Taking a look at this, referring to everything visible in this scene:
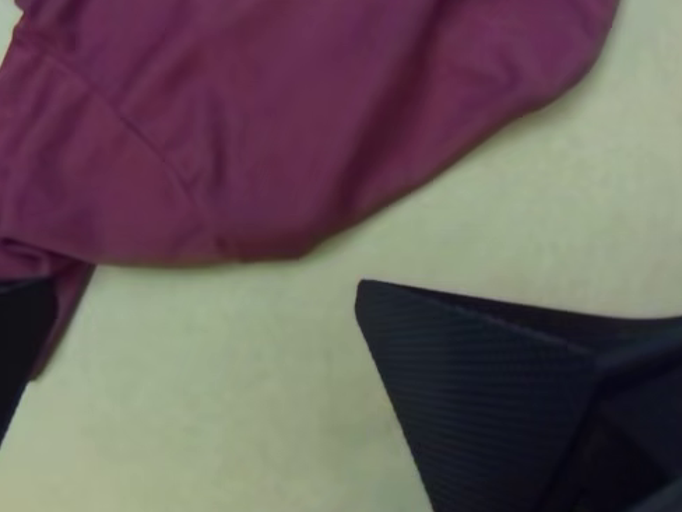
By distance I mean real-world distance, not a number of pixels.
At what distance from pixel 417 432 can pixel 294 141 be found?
0.136m

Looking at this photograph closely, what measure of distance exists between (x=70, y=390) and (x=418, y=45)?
0.235 m

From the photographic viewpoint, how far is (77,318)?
8.27 inches

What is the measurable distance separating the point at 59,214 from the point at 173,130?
7.0 centimetres

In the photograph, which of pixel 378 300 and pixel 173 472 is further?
pixel 173 472

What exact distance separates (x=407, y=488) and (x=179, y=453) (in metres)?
0.109

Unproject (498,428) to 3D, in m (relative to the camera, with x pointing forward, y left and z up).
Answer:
(0.068, -0.025, -0.027)

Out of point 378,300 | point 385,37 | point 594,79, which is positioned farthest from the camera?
point 594,79

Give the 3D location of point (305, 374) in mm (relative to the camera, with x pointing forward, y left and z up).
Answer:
(210, 14, -53)

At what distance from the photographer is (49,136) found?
0.201 metres

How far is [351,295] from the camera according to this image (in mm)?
210

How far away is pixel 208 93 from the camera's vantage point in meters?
0.199

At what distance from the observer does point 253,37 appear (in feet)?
0.654

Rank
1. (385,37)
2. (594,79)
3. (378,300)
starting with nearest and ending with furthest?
(378,300)
(385,37)
(594,79)

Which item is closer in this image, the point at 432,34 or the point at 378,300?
the point at 378,300

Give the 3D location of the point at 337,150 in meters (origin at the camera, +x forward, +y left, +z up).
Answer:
(0.193, 0.001, 0.043)

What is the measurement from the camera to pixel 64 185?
0.200 metres

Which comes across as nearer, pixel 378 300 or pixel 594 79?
pixel 378 300

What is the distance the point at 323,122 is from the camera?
0.194 metres

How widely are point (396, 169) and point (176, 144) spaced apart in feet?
0.317

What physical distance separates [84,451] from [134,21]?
8.90 inches

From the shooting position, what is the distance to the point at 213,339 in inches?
8.27

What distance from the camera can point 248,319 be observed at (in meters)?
0.210
